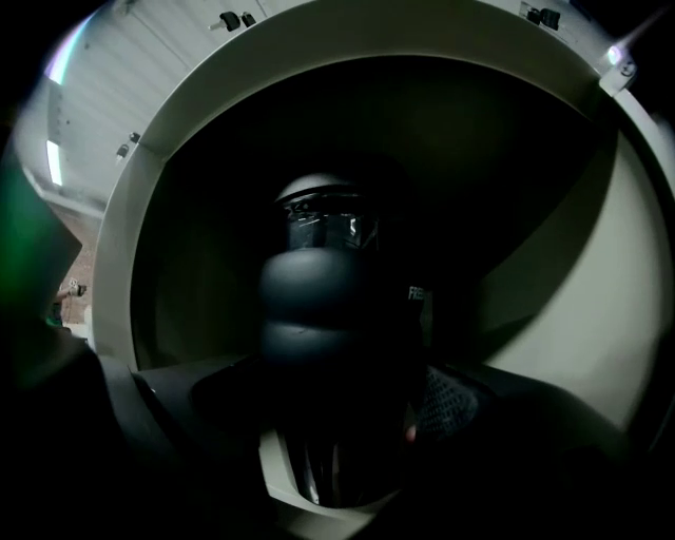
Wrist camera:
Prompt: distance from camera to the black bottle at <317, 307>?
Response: Roughly 6.9 cm

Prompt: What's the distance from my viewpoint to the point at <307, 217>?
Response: Roughly 7.7 cm

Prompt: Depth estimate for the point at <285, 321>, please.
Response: Roughly 7.7 cm

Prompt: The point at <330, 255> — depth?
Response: Roughly 7.0 cm

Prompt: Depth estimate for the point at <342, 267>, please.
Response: Roughly 6.9 cm

